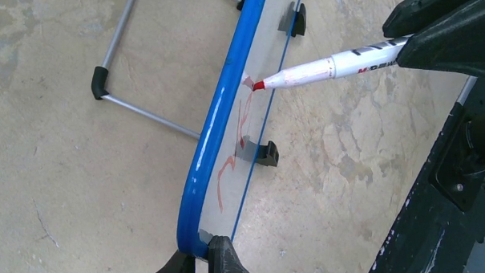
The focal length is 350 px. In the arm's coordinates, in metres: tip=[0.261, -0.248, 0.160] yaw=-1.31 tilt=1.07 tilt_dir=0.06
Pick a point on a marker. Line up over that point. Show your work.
Marker: pixel (375, 56)
Spot straight below the gripper: (155, 247)
Gap right in the picture ≈ 0.053 m
Gap up in the picture ≈ 0.072 m
Picture right, in the arm's axes = (cos(yaw), sin(yaw)) = (cos(-1.31), sin(-1.31)) = (0.258, -0.966)
Picture up, in the arm's axes = (-sin(yaw), cos(yaw)) = (0.966, 0.258)
Move = gap right × picture right + gap up × picture up = 0.053 × (0.258, -0.966) + 0.072 × (0.966, 0.258) = (0.083, -0.033) m
Goal = tip + move = (0.261, -0.248) + (0.083, -0.033) = (0.344, -0.281) m
Distance to move = √(0.083² + (-0.033)²) = 0.089 m
Lined up already (within 0.02 m)? 0.089 ≥ 0.02, so no
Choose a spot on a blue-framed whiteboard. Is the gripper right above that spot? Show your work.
Blue-framed whiteboard: pixel (208, 177)
Spot straight below the gripper: (155, 247)
Gap right in the picture ≈ -0.019 m, after correcting for the viewing angle (in raw pixels, the point is right of the landing spot)
Gap up in the picture ≈ 0.014 m
Picture right, in the arm's axes = (cos(yaw), sin(yaw)) = (cos(-1.31), sin(-1.31)) = (0.258, -0.966)
Picture up, in the arm's axes = (-sin(yaw), cos(yaw)) = (0.966, 0.258)
Move = gap right × picture right + gap up × picture up = -0.019 × (0.258, -0.966) + 0.014 × (0.966, 0.258) = (0.009, 0.022) m
Goal = tip + move = (0.261, -0.248) + (0.009, 0.022) = (0.270, -0.226) m
Distance to move = √(0.009² + 0.022²) = 0.024 m
Lined up (within 0.02 m)? 0.024 ≥ 0.02, so no
